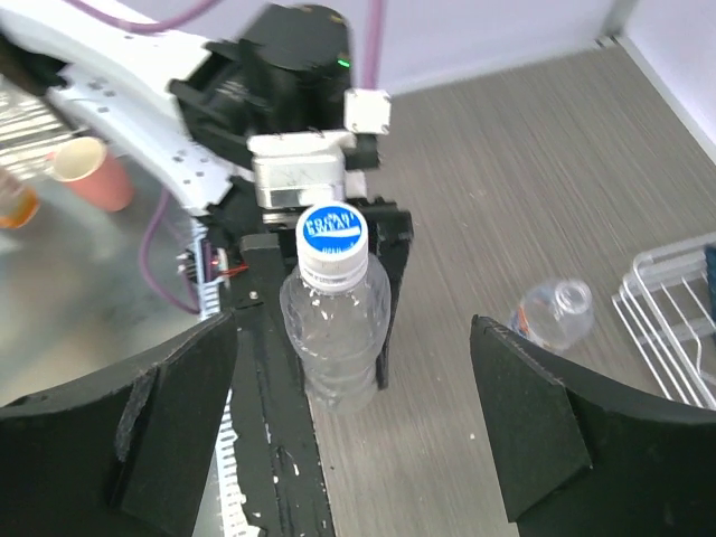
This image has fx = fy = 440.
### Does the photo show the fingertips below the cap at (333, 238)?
Yes.

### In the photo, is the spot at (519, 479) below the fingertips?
Yes.

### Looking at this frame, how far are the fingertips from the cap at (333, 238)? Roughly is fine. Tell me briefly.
The distance from the fingertips to the cap at (333, 238) is 4 cm.

